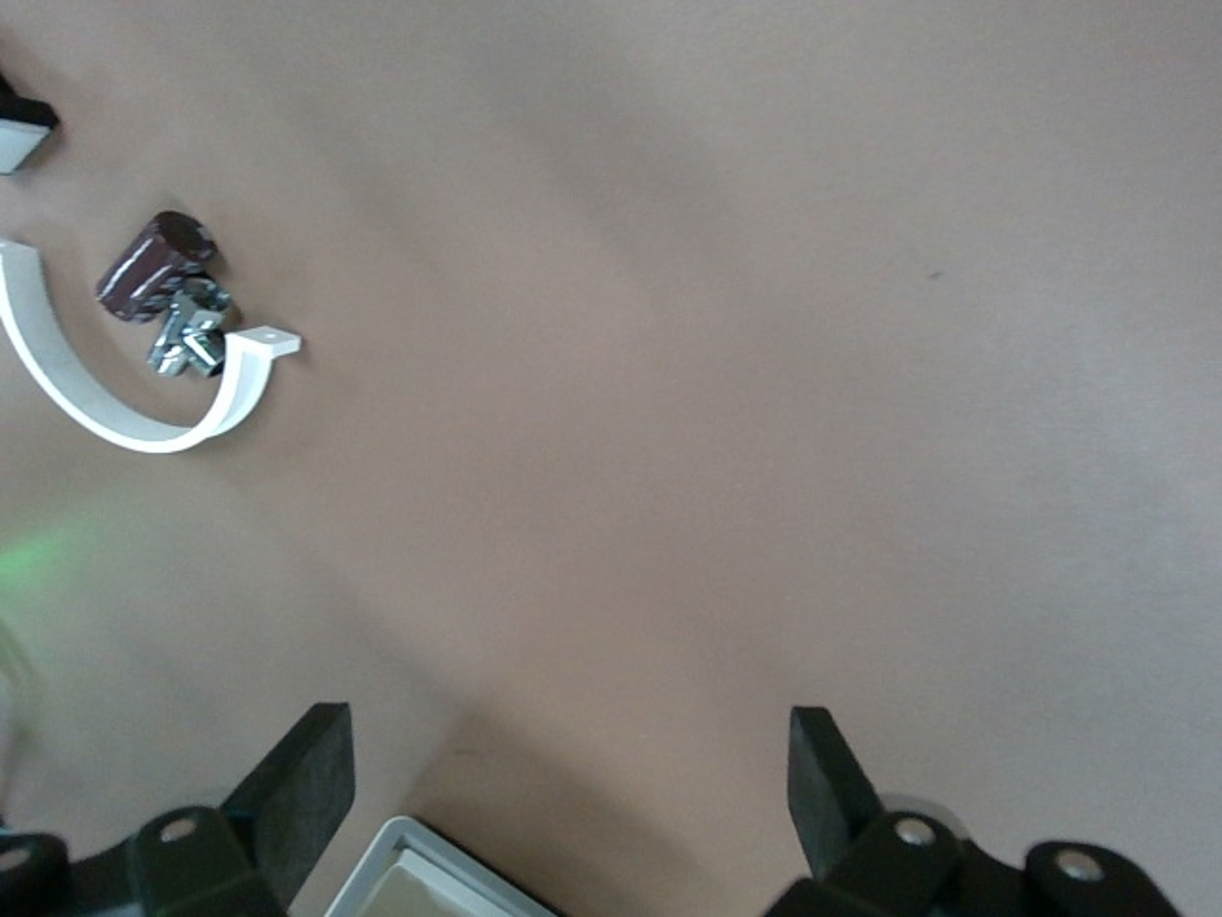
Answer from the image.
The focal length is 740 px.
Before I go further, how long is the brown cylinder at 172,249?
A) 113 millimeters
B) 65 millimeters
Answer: B
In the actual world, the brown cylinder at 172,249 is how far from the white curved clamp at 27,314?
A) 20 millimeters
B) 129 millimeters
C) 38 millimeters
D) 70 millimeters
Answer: B
